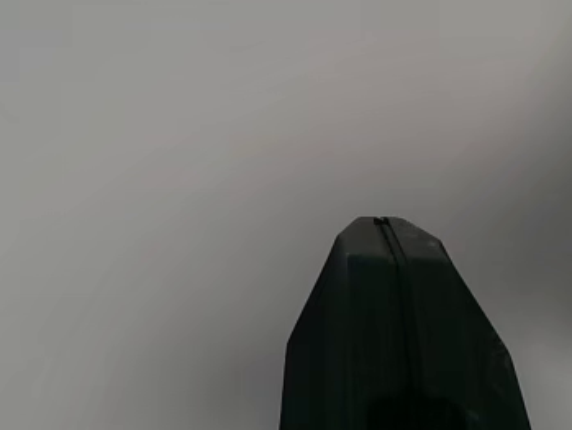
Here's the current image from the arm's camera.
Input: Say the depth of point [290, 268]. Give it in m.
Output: Estimated at 0.144 meters.
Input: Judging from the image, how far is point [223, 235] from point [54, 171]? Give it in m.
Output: I get 0.051 meters.
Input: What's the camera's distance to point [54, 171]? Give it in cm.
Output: Maybe 17.0 centimeters.
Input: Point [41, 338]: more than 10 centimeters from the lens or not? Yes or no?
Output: yes
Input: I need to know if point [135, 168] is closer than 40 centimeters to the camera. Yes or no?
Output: yes
